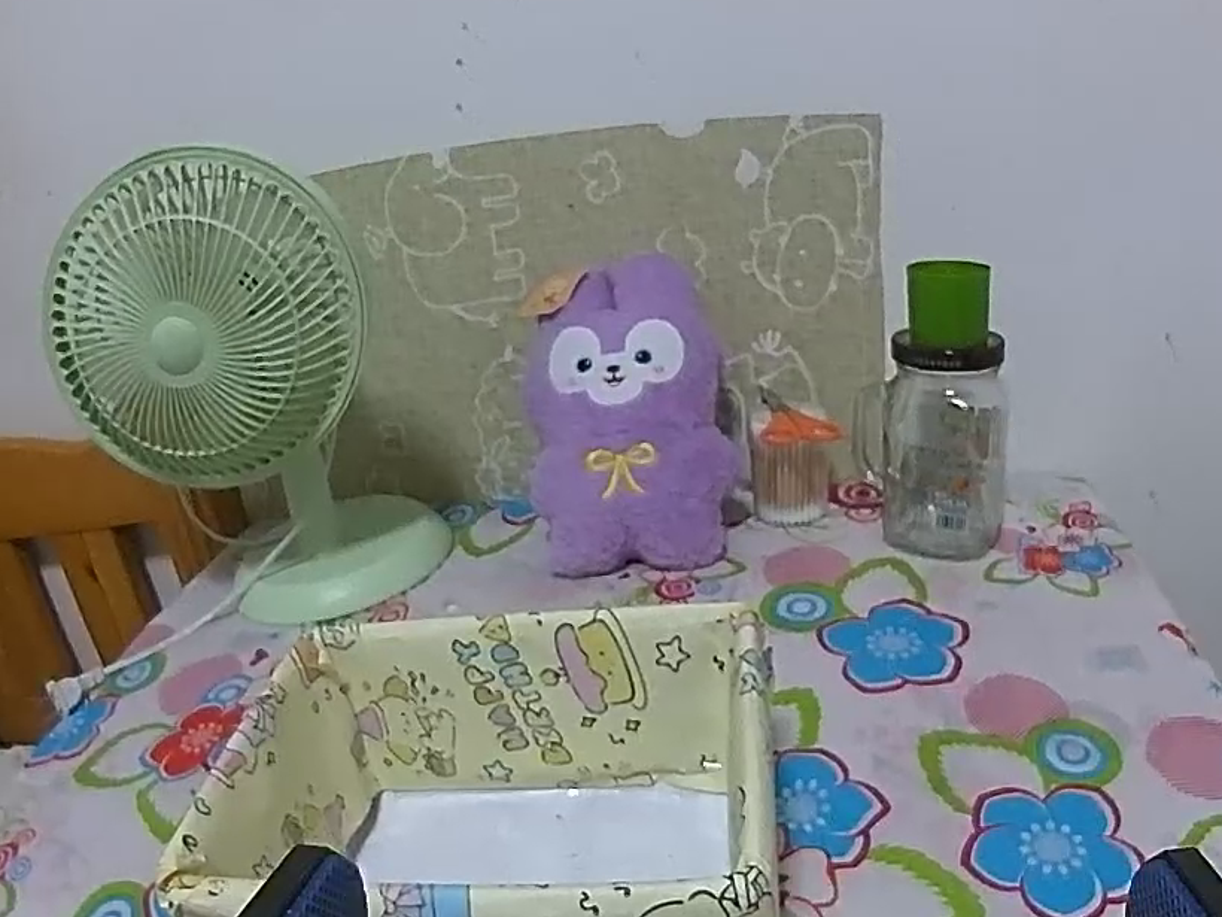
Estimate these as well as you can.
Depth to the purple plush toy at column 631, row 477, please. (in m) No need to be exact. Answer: 0.58 m.
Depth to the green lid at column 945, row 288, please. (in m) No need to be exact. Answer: 0.52 m.
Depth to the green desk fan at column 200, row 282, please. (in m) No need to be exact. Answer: 0.43 m.
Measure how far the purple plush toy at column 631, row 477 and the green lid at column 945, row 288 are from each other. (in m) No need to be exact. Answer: 0.23 m.
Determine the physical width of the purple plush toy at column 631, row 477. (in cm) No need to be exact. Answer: 12 cm.
